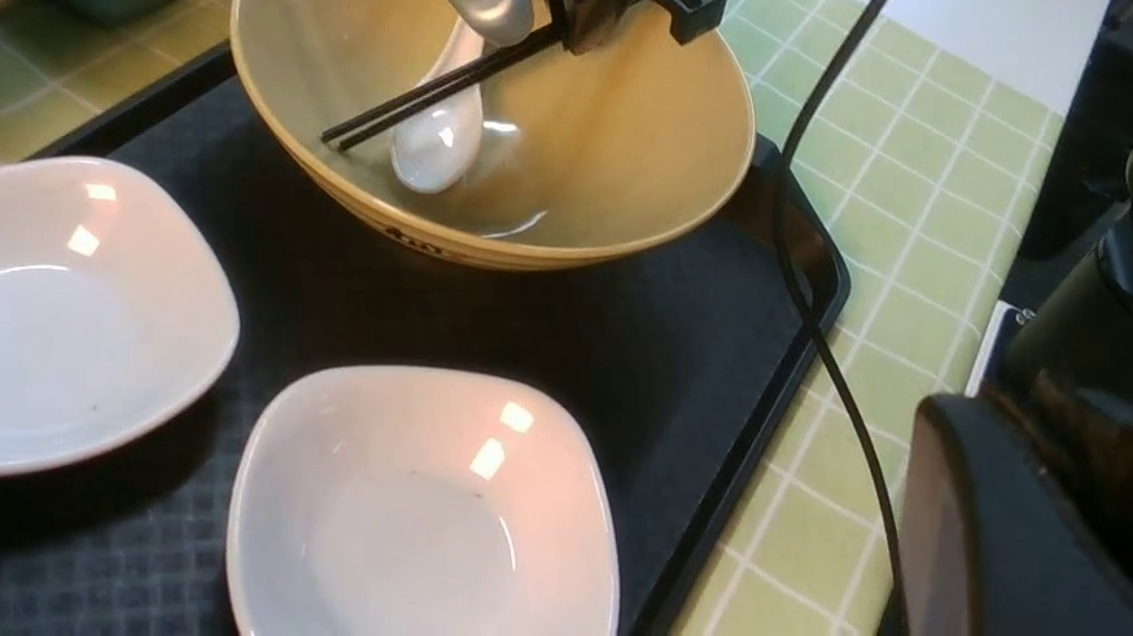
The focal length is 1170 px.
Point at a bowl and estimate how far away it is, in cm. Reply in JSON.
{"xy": [620, 122], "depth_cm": 54.7}
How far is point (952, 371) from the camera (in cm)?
54.8
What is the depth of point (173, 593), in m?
0.371
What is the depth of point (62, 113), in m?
0.502
